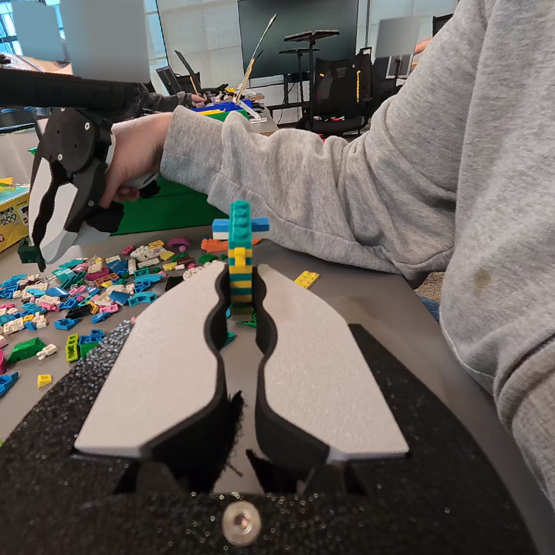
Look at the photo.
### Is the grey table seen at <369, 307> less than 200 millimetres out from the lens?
No

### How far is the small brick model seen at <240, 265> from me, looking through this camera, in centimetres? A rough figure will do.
Approximately 12 centimetres

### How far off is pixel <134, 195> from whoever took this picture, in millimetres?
Approximately 346 millimetres

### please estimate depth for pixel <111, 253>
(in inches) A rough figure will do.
Approximately 16 inches

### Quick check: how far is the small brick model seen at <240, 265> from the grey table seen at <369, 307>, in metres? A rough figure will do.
Approximately 0.19 metres

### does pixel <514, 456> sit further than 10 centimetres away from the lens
Yes

